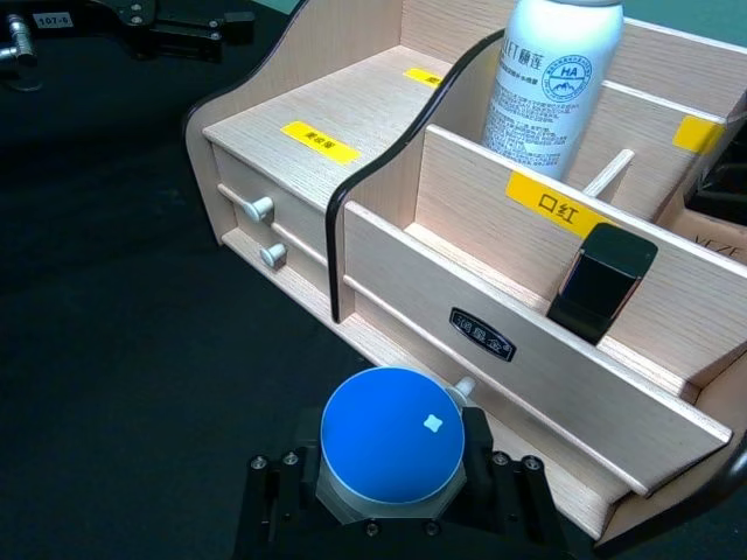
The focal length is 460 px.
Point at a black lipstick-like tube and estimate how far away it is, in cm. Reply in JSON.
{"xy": [604, 284], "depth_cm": 14.0}
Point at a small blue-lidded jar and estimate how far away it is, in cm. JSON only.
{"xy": [393, 435], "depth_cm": 16.2}
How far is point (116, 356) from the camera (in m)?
0.251
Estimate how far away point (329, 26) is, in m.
0.284
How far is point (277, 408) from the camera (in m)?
0.233
